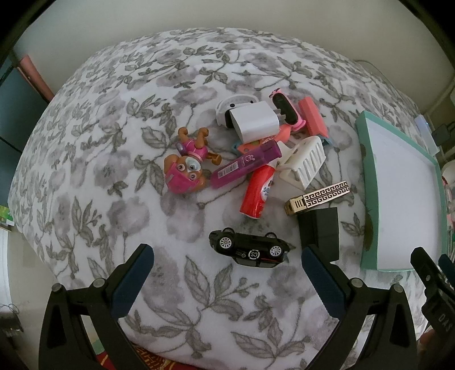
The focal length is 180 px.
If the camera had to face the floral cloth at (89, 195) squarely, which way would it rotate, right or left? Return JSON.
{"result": "left"}
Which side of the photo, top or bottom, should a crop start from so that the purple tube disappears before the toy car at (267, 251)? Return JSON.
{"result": "top"}
